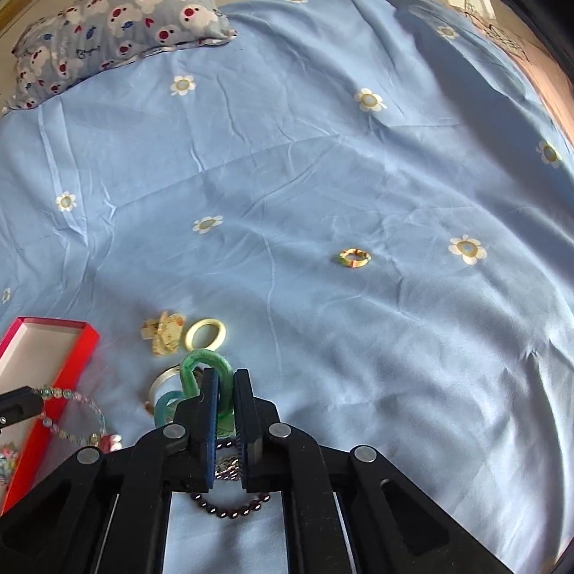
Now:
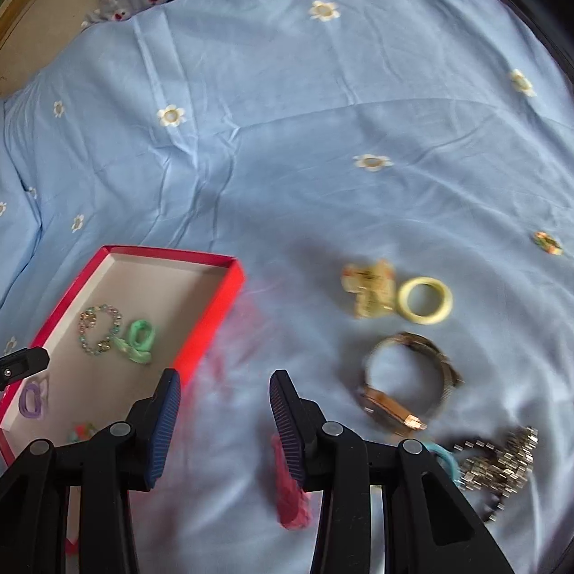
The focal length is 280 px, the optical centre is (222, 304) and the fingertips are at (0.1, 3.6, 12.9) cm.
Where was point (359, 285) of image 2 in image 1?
[151, 333]
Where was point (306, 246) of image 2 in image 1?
[139, 307]
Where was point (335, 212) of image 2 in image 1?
[157, 278]
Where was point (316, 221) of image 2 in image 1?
[144, 287]
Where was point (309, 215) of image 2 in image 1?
[143, 282]
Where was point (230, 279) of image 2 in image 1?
[84, 338]
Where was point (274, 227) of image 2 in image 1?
[121, 296]
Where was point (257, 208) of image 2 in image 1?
[114, 281]
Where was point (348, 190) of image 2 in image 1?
[177, 255]
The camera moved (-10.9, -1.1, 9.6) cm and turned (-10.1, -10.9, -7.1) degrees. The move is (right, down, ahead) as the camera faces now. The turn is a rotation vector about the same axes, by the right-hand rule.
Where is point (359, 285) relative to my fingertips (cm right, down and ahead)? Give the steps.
Same point in image 1: (151, 333)
Lens distortion: too large to triangulate
Depth by eye ≈ 17.0 cm
Right of the camera ≈ 9.1 cm
Down from the camera ≈ -1.3 cm
Offset = (right, down, depth) - fingertips = (9.1, -1.3, 17.0) - (0.1, 3.6, 12.9) = (9.0, -4.9, 4.1) cm
Between the fingers? no
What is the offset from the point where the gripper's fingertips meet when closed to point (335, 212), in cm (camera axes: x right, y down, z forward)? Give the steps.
Same point in image 1: (157, 278)
Lens distortion: too large to triangulate
Depth by eye ≈ 23.2 cm
Right of the camera ≈ 10.3 cm
Down from the camera ≈ -8.4 cm
Offset = (right, down, depth) - fingertips = (10.3, -8.4, 23.2) - (0.1, 3.6, 12.9) = (10.2, -12.0, 10.3) cm
Between the fingers? no
